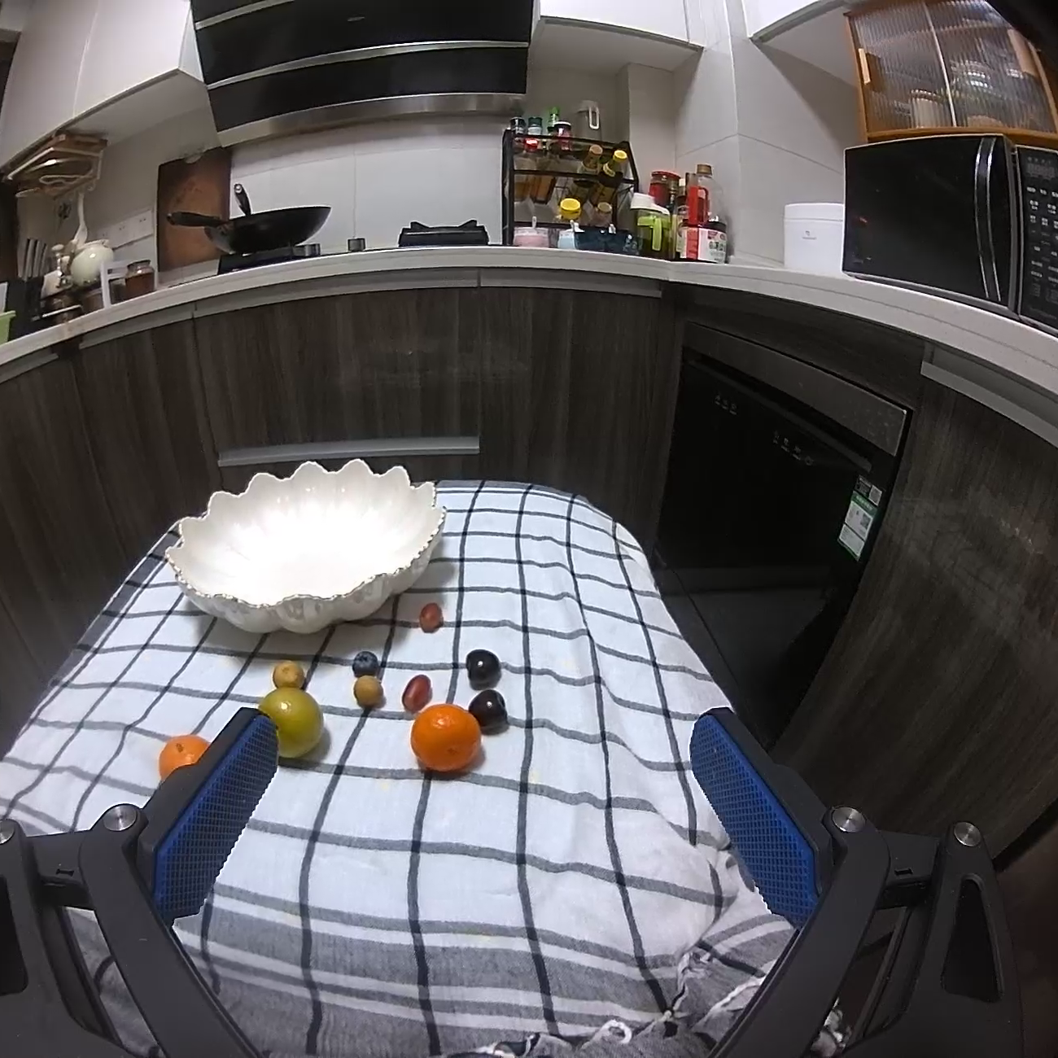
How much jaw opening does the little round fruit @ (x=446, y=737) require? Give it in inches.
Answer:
1.7
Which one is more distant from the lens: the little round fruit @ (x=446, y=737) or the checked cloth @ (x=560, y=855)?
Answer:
little round fruit
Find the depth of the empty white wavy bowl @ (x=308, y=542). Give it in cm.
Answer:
55.5
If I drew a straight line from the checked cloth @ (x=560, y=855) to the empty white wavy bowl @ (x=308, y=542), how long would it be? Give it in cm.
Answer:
43.6
